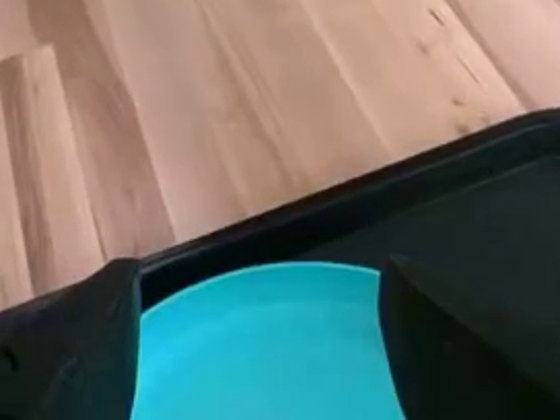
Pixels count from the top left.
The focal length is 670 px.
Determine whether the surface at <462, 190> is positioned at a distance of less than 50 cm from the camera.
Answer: Yep.
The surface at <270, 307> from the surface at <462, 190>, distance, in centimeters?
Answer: ~13.1 cm
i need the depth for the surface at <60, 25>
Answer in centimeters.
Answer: Roughly 48.0 cm.
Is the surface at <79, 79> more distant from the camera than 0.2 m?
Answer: Yep.
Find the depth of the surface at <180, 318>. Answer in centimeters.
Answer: 33.1 cm.
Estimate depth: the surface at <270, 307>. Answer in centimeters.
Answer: That's 34.3 cm.
